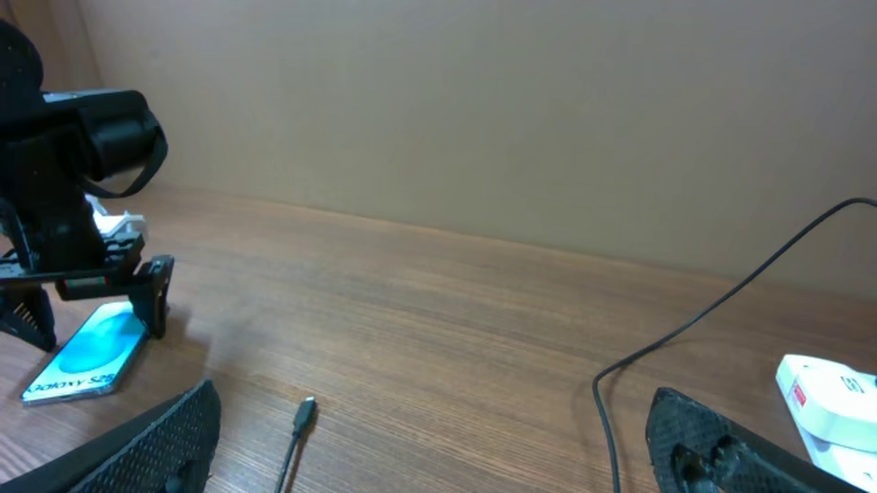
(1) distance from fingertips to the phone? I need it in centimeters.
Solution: 41.0 cm
